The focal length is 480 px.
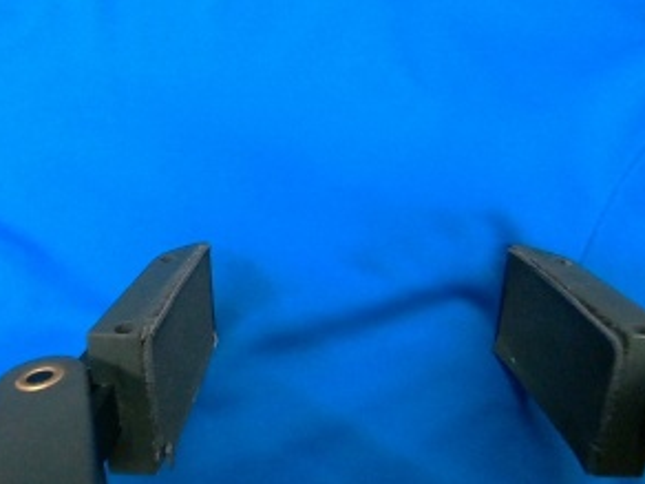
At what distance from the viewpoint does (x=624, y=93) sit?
14.0 centimetres

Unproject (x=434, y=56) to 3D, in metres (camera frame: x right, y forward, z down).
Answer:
(0.034, 0.147, -0.056)

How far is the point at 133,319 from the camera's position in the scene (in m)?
0.07

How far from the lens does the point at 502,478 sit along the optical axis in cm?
10.2

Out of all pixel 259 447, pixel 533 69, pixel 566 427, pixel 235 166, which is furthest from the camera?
pixel 533 69

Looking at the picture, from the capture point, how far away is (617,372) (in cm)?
6.8

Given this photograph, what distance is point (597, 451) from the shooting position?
7.2 cm

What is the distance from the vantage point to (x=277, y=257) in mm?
115

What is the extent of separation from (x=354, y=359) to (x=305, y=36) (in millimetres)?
97

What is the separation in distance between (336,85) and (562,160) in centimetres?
6.1

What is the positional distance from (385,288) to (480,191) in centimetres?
3.5

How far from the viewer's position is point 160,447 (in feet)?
0.23

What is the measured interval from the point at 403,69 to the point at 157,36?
74 millimetres

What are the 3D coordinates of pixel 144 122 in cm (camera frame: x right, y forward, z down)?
(-5.2, 13.9, -3.5)

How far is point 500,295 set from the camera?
0.370 ft

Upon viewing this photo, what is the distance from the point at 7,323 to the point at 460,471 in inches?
4.34

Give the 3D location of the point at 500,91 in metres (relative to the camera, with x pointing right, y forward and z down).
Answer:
(0.053, 0.144, -0.045)

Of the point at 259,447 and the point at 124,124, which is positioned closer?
the point at 259,447

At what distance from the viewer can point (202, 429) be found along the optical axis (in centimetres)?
10.1

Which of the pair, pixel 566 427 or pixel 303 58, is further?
pixel 303 58

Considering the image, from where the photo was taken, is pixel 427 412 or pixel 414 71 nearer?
pixel 427 412

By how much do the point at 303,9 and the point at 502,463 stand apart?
13.4cm

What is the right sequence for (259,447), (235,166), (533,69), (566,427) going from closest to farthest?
1. (566,427)
2. (259,447)
3. (235,166)
4. (533,69)
